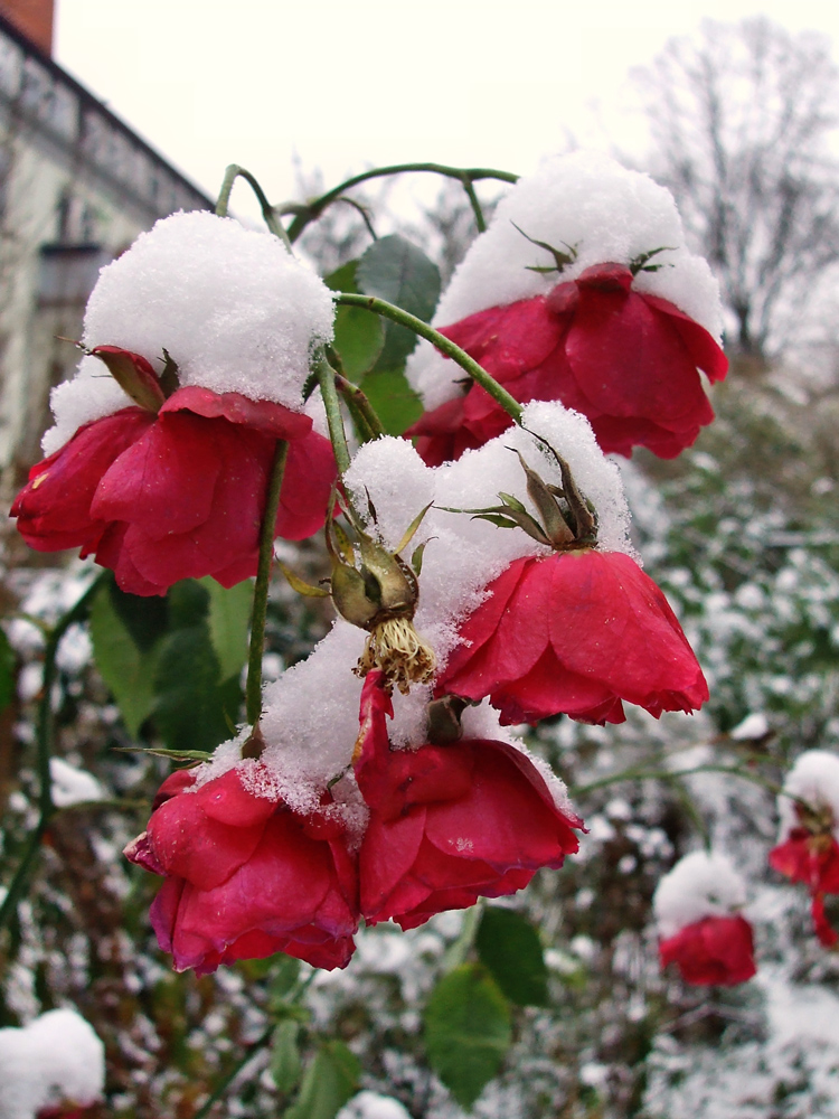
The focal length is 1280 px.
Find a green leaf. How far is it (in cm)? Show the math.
Location: (192, 676)
Opposite edges: (186, 580), (197, 748)
Size in pixels = sqrt((197 - 186)^2 + (748 - 580)^2) = 168 px
True size: about 4.4 cm
Distance from the camera = focal length * true size / size in pixels = 1280 * 4.4 / 168 = 33.5 cm
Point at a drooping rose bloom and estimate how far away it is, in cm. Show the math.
Location: (177, 486)
Opposite edges: (11, 513), (333, 461)
Size in pixels = sqrt((333 - 11)^2 + (513 - 461)^2) = 326 px
True size: about 6.0 cm
Distance from the camera = focal length * true size / size in pixels = 1280 * 6.0 / 326 = 23.6 cm
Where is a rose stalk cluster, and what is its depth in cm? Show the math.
Location: (421, 621)
Opposite edges: (398, 923), (521, 185)
Size in pixels = sqrt((521 - 398)^2 + (923 - 185)^2) = 748 px
True size: about 13.5 cm
Distance from the camera = focal length * true size / size in pixels = 1280 * 13.5 / 748 = 23.1 cm
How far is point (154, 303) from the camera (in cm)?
24.3
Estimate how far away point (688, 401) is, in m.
0.274
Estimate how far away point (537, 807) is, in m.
0.220
